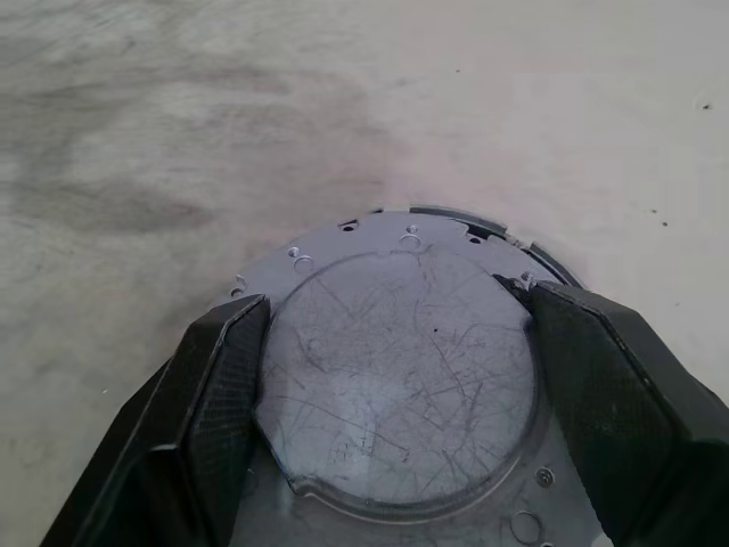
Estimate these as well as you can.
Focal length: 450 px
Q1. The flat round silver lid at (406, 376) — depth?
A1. 0.090 meters.

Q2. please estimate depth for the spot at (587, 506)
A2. 0.078 meters.

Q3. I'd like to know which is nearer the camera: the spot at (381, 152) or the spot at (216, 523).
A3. The spot at (216, 523).

